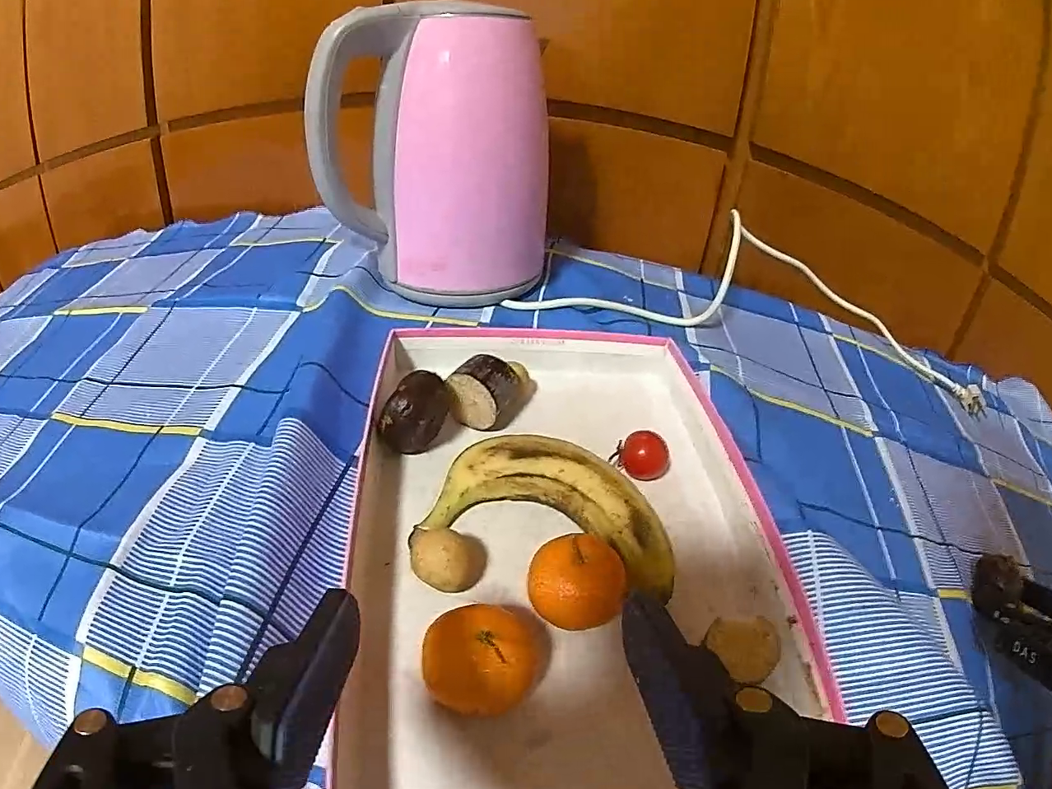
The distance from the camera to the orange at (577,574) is 18.3 cm.
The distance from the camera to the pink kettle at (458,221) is 34.3 cm.
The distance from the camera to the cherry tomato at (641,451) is 25.5 cm.
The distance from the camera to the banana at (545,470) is 23.5 cm.
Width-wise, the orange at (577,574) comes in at 3.9 cm.
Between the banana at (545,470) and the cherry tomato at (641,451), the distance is 5.7 cm.
